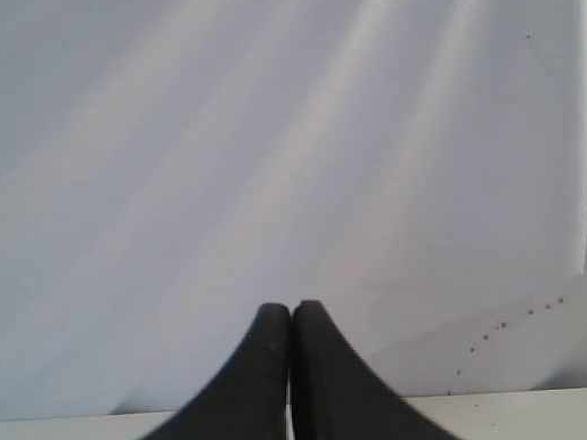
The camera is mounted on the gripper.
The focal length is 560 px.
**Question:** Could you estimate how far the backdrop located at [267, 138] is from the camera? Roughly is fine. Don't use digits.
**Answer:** Six hundred sixty millimetres

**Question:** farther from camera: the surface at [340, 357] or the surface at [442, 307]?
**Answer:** The surface at [442, 307]

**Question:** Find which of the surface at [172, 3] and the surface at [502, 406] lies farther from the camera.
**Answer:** The surface at [502, 406]

